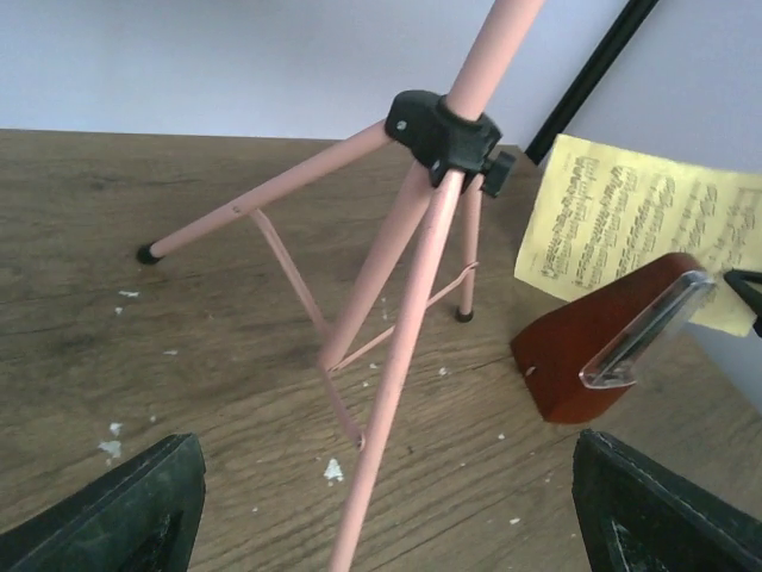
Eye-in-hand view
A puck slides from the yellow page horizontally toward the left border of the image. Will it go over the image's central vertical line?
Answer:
yes
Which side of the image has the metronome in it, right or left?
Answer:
right
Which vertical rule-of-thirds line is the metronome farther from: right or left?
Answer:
left
